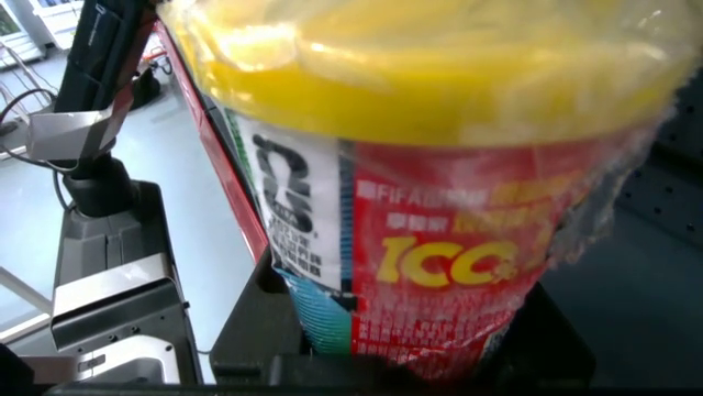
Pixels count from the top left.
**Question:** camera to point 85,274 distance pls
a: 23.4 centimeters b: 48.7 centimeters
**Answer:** b

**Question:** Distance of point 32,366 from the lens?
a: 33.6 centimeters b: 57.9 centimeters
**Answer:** a

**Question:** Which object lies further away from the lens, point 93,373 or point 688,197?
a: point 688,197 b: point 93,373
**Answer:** b

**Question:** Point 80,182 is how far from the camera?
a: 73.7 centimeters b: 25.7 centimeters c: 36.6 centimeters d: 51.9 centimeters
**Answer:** d

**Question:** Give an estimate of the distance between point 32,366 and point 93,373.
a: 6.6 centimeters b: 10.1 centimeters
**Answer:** a

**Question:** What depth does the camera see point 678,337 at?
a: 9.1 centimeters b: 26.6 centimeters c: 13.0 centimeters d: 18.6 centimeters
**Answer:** b

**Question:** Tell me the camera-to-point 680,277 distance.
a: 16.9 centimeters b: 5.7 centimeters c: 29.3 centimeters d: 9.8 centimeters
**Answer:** c

